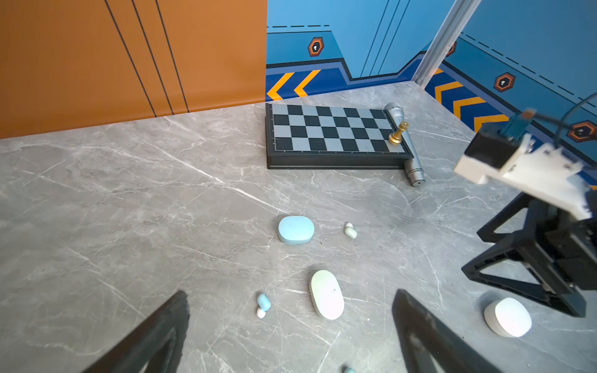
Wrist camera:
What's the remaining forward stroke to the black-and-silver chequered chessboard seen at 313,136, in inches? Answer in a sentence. For the fingertips to be even with the black-and-silver chequered chessboard seen at 313,136, the arm must advance 15.1 inches.
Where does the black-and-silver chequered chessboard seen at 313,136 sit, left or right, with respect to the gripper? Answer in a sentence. To line up with the black-and-silver chequered chessboard seen at 313,136, the gripper must shift right.
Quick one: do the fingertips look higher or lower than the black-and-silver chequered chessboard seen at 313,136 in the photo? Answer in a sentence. The fingertips are lower in the photo.
